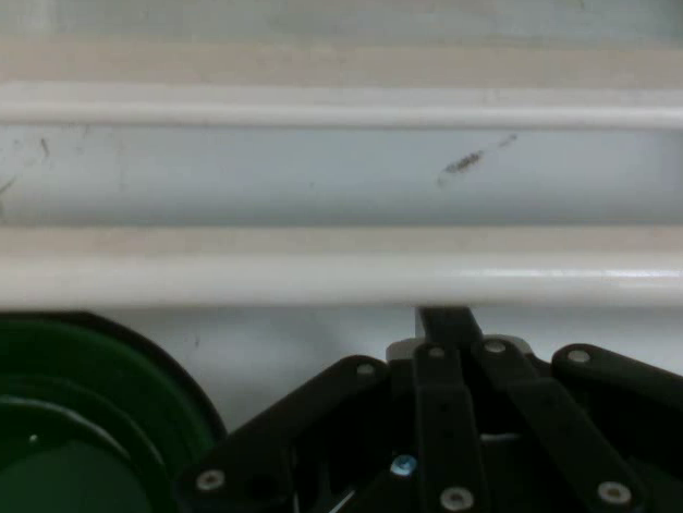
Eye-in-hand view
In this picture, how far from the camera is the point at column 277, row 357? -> About 26.6 cm
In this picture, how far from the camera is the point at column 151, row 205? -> About 27.4 cm
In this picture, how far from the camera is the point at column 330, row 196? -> About 27.8 cm
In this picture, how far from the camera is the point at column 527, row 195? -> About 28.3 cm
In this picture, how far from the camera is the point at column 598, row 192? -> About 28.5 cm
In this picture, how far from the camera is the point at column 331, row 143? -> About 27.9 cm
